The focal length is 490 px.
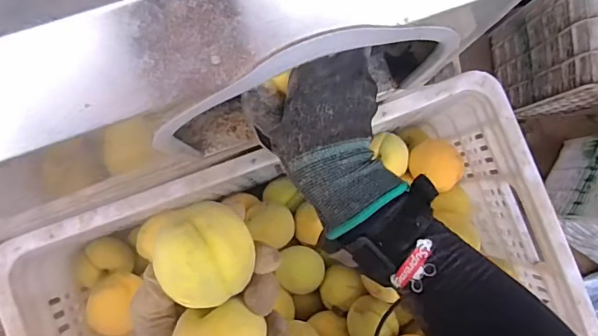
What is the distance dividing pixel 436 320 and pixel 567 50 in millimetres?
1063

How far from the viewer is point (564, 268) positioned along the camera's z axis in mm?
494

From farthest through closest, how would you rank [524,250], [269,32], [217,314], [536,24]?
[536,24], [524,250], [217,314], [269,32]

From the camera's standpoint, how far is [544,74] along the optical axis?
125.1 cm

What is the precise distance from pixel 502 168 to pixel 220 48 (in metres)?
0.41

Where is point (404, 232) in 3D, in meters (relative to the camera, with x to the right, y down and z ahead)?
(0.073, 0.045, 0.334)

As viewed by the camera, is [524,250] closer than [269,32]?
No

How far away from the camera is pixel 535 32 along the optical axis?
50.37 inches

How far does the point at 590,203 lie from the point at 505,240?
87.7cm

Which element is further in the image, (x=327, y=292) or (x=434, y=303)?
(x=327, y=292)

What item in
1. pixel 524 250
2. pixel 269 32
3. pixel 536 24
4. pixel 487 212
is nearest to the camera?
pixel 269 32

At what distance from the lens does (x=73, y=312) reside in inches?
22.62

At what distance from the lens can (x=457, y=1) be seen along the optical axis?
0.23 m

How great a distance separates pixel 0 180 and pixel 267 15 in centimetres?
41.8

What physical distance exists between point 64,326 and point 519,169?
1.677 ft

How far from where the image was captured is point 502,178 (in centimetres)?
54.9

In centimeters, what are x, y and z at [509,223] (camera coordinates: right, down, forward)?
(25.9, 6.8, 57.9)

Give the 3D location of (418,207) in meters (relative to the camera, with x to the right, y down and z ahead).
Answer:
(0.087, 0.029, 0.346)

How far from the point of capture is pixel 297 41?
22.7 cm

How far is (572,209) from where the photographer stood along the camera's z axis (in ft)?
4.46

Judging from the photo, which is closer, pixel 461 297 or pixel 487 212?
pixel 461 297

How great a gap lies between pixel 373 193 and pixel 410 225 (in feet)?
0.11

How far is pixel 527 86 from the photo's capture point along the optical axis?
4.415 feet
